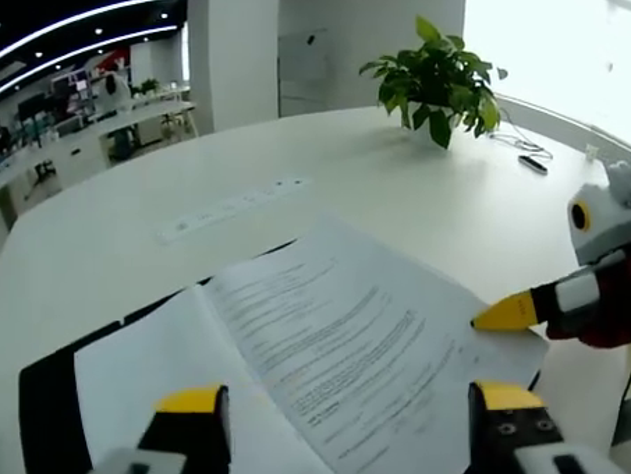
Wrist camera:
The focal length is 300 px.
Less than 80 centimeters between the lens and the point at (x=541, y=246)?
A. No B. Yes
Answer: B.
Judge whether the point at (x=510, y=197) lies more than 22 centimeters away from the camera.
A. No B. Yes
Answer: B.
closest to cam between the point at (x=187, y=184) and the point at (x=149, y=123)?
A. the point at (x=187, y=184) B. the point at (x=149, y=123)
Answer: A.
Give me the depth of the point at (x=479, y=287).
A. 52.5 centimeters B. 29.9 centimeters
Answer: B.
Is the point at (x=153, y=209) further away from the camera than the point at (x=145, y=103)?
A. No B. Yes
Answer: A.
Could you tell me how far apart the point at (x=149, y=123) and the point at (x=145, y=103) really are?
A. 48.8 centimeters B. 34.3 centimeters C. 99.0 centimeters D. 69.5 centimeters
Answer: B.
